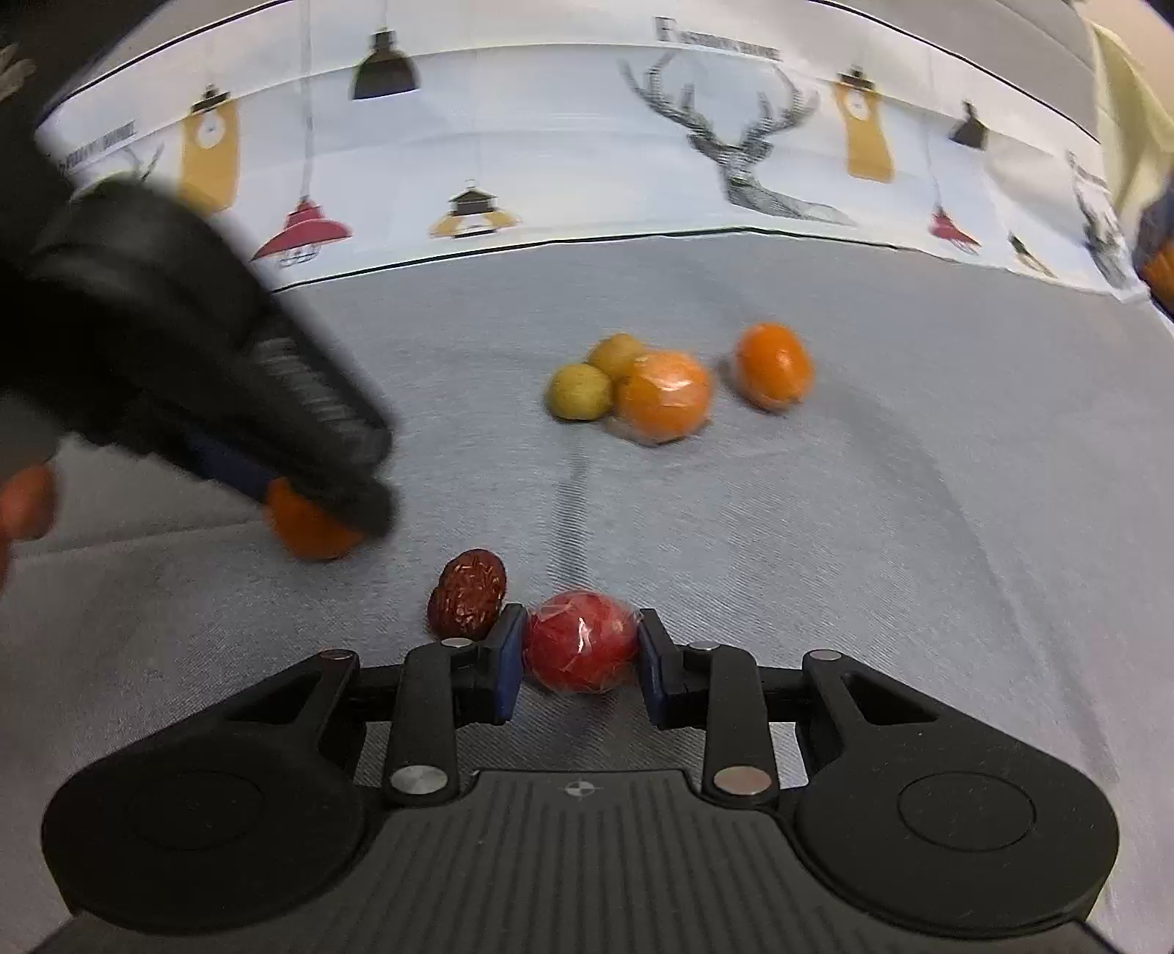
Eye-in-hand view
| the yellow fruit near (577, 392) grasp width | 27mm |
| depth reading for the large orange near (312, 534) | 160mm |
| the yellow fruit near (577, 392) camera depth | 231mm |
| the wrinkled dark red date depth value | 165mm |
